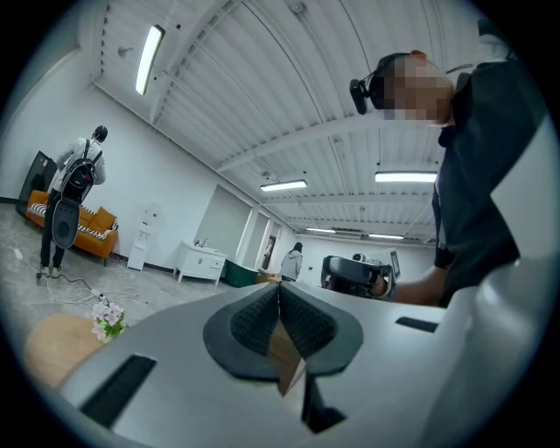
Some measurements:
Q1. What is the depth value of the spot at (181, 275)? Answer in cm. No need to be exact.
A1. 220 cm.

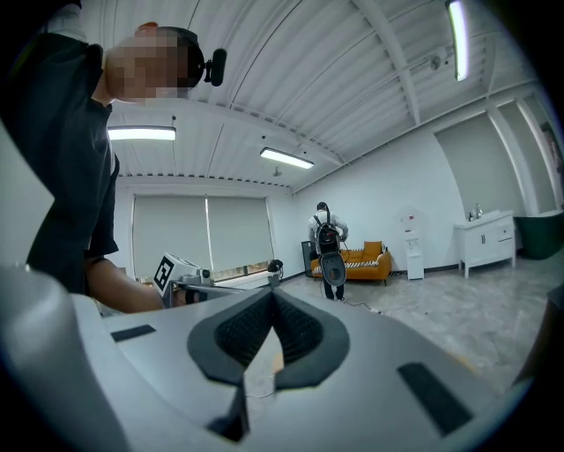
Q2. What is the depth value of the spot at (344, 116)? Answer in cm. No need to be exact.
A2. 167 cm.

